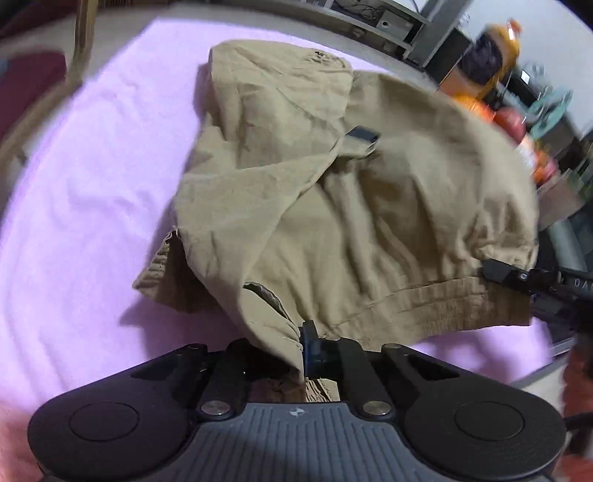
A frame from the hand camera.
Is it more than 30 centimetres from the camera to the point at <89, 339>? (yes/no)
no
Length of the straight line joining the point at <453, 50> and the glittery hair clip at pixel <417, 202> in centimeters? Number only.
glittery hair clip not visible
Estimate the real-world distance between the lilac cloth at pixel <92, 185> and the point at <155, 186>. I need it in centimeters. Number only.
5.6
